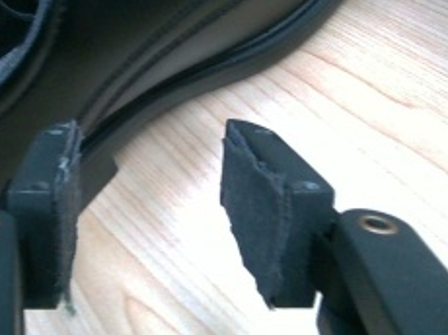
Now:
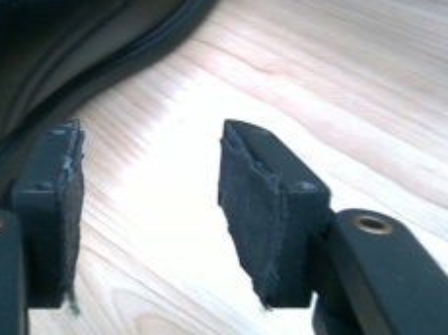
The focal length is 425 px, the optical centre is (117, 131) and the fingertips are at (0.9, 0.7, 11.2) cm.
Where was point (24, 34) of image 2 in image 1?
[117, 18]
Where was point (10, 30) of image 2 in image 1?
[100, 10]
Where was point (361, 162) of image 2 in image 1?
out of view
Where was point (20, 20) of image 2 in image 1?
out of view
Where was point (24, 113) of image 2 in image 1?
[94, 126]
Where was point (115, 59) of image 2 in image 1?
[209, 65]
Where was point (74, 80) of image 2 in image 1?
[157, 88]
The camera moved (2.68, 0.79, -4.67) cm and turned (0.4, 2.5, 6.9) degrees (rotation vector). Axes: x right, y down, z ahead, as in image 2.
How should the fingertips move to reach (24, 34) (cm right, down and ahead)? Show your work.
In image 1: (117, 18)
Lens distortion: small
Corrected for the turn = (117, 18) rotated by (-0.4, -2.5, -6.9) degrees = (85, 23)
Disparity in x = 85 − 24 = 61 px
Pixels from centre = 85 − 117 = -32 px
Depth = (focal length × move right − pixels from centre × move ahead) / disparity = (425 × 2.68 − (-32) × (-4.67)) / 61 = (1139 − 149.44) / 61 = 989.56 / 61 = 16.2 cm
Right of the camera = (x − centre x) × depth / focal length = (24 − 117) × 16.2 / 425 = -3.5 cm
Down from the camera = (y − centre y) × depth / focal length = (34 − 131) × 16.2 / 425 = -3.7 cm
From the fingertips = (right, down, depth) − fingertips = (-3.5, -3.7, 16.2) − (0.9, 0.7, 11.2) = (-4.4, -4.4, 5.0) cm
If I closed now, would that point be between the fingertips? no
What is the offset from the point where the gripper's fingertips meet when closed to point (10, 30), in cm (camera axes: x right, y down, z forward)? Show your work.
In image 1: (100, 10)
Lens distortion: small
Corrected for the turn = (100, 10) rotated by (-0.4, -2.5, -6.9) degrees = (67, 17)
Disparity in x = 67 − 10 = 57 px
Pixels from centre = 67 − 117 = -50 px
Depth = (focal length × move right − pixels from centre × move ahead) / disparity = (425 × 2.68 − (-50) × (-4.67)) / 57 = (1139 − 233.5) / 57 = 905.5 / 57 = 15.9 cm
Right of the camera = (x − centre x) × depth / focal length = (10 − 117) × 15.9 / 425 = -4.0 cm
Down from the camera = (y − centre y) × depth / focal length = (30 − 131) × 15.9 / 425 = -3.8 cm
From the fingertips = (right, down, depth) − fingertips = (-4.0, -3.8, 15.9) − (0.9, 0.7, 11.2) = (-4.9, -4.5, 4.7) cm
If I closed now, would that point be between the fingertips? no
